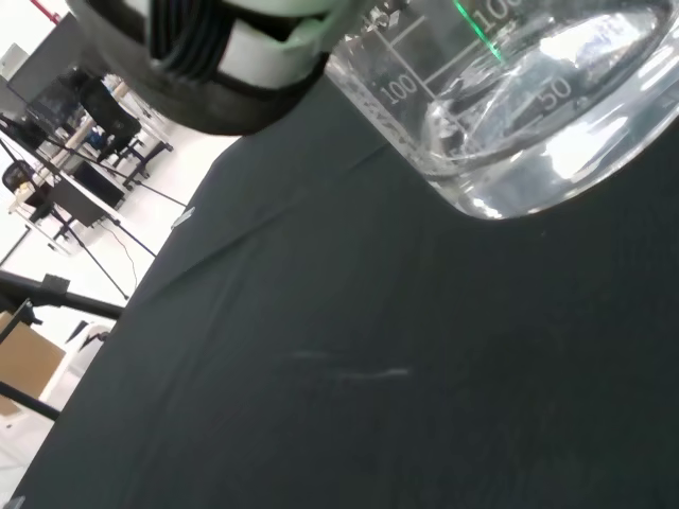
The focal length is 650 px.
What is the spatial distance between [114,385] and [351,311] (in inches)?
12.67

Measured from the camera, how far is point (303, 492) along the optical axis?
32.2 cm

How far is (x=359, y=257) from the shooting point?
0.452m

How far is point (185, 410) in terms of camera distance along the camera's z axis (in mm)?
479

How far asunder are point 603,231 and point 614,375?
0.082m

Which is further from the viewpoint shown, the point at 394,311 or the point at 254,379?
the point at 254,379

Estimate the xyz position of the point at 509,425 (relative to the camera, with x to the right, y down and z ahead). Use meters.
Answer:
(0.067, 0.068, 0.261)

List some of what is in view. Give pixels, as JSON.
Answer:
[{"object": "held beaker", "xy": [510, 107]}]

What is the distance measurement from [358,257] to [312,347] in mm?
77

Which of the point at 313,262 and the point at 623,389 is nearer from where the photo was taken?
the point at 623,389

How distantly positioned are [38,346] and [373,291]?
1.674 meters

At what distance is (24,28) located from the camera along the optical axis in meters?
4.180

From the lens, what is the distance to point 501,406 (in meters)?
0.271

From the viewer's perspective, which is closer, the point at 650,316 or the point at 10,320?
the point at 650,316

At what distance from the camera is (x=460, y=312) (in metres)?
0.332

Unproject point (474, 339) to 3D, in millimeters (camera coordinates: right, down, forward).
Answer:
(63, 40, 310)

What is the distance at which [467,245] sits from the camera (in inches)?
14.52

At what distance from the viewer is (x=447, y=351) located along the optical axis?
31.8 centimetres
